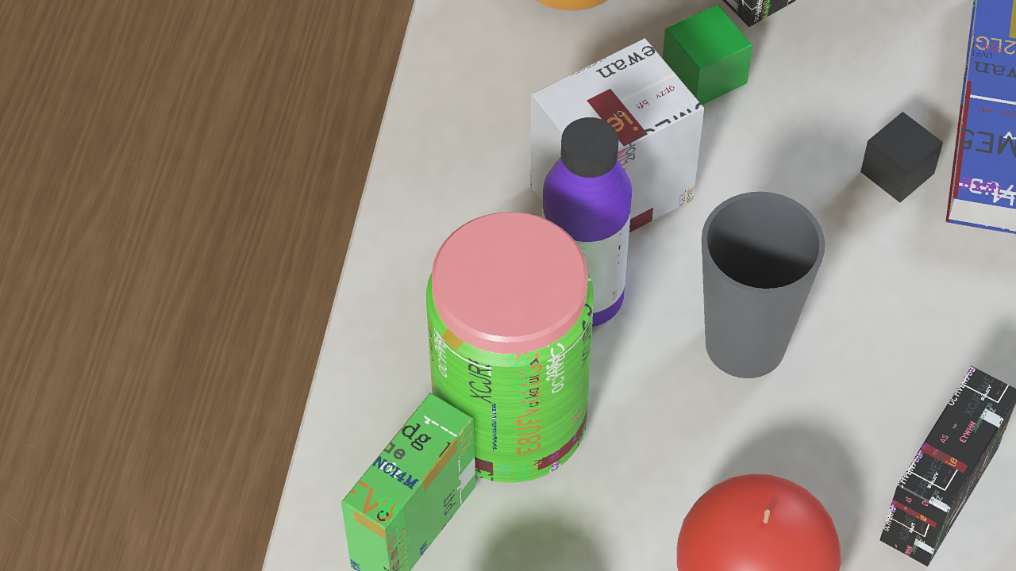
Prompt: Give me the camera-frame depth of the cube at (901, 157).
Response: Roughly 49.4 in.

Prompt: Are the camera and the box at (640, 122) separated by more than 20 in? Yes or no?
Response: Yes.

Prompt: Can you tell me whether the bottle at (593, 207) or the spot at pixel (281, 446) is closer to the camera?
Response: The bottle at (593, 207).

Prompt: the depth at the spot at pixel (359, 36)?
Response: Roughly 90.5 in.

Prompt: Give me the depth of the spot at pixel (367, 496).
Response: Roughly 42.6 in.

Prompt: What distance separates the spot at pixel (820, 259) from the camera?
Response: Roughly 44.5 in.

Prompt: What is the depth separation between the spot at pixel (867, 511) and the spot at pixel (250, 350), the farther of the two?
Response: Roughly 36.1 in.

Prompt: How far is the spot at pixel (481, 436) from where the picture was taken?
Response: Roughly 44.5 in.

